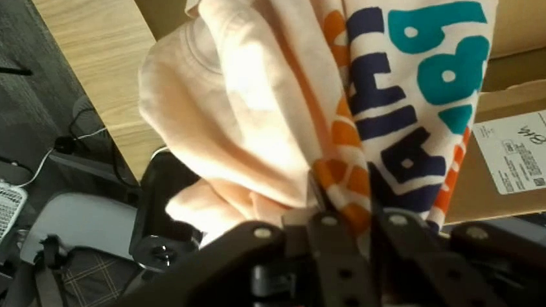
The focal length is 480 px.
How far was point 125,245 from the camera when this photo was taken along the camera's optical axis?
1.34m

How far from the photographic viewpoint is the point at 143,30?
0.64m

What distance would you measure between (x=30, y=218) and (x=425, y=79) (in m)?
2.23

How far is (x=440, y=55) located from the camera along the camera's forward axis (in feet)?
0.56

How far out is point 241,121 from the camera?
15.8 cm

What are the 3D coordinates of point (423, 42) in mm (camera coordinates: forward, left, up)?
(171, -54, 40)

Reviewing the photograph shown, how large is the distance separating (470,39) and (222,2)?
90 millimetres

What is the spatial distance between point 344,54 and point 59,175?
195.1cm

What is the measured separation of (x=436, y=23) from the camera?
172mm

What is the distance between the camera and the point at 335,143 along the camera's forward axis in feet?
0.51

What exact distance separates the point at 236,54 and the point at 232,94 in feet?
0.04

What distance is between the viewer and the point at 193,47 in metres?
0.17

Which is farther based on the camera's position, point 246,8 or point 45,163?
point 45,163

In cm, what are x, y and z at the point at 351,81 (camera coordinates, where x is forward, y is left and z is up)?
(16.8, -2.7, 2.6)

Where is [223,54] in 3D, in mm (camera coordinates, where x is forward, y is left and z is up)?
(155, 17, 33)

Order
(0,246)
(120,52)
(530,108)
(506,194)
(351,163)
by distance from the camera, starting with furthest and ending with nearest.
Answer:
(0,246), (120,52), (530,108), (506,194), (351,163)

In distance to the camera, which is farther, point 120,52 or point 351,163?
point 120,52

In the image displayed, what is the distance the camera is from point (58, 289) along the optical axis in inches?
52.15

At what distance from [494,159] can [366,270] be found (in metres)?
0.48

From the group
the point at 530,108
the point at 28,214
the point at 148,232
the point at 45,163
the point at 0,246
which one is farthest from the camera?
the point at 28,214

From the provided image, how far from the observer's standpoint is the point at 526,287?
111 mm

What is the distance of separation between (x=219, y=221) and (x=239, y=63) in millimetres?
55

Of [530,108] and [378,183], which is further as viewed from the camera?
[530,108]
